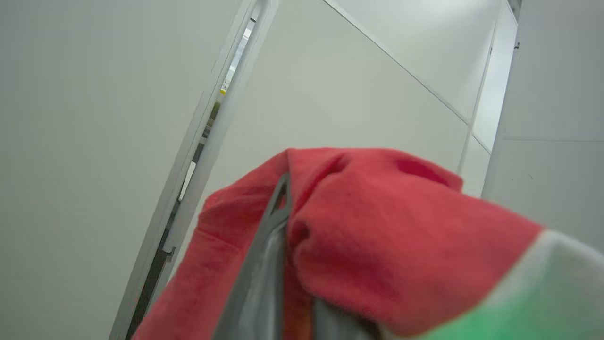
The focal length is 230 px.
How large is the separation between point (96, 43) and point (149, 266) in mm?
452

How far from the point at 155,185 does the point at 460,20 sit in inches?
48.01

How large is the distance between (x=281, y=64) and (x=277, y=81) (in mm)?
44

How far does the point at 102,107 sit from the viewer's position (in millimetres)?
413

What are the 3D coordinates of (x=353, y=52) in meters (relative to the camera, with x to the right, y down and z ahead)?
(0.158, -0.348, 0.680)

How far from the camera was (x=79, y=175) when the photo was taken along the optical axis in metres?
0.409

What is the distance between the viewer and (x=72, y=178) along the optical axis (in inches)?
15.89

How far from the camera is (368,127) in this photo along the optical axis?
0.760 m

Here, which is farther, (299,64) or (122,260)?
(299,64)

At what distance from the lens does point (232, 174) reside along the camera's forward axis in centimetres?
55.6

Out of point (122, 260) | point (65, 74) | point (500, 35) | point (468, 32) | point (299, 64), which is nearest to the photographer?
point (65, 74)

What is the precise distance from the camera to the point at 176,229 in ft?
1.677

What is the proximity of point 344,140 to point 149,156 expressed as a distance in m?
0.517

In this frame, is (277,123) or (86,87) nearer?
(86,87)

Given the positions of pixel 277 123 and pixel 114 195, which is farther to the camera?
pixel 277 123

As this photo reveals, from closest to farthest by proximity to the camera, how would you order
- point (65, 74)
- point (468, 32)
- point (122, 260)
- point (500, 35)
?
point (65, 74) < point (122, 260) < point (468, 32) < point (500, 35)

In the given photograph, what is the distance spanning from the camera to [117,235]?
453mm

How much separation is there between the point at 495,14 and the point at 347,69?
3.234 feet

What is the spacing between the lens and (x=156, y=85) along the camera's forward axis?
1.488 feet

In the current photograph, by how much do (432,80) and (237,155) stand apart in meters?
0.782

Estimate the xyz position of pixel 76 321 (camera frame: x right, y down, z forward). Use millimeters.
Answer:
(-448, 304, 431)

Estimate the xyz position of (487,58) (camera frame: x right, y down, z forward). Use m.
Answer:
(0.884, -0.520, 1.043)

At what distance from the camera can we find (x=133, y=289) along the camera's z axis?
0.482 m
